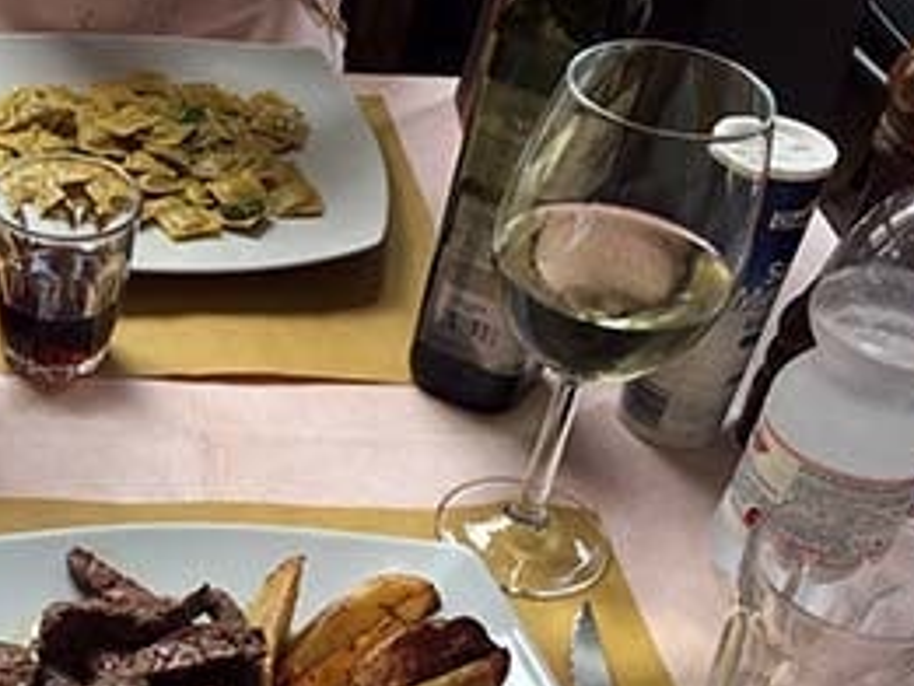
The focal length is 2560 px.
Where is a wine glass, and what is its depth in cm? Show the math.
Position in the image: (611, 271)
Opposite edges: (506, 586), (688, 47)
Apparent span = √((688 - 506)² + (586 - 47)²) = 569 px
True span ≈ 21.0 cm
Depth = focal length · true span / apparent span = 2560 · 21.0 / 569 = 94.5 cm
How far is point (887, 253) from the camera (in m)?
0.97
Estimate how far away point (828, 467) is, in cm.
92.0
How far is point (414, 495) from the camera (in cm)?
103.7
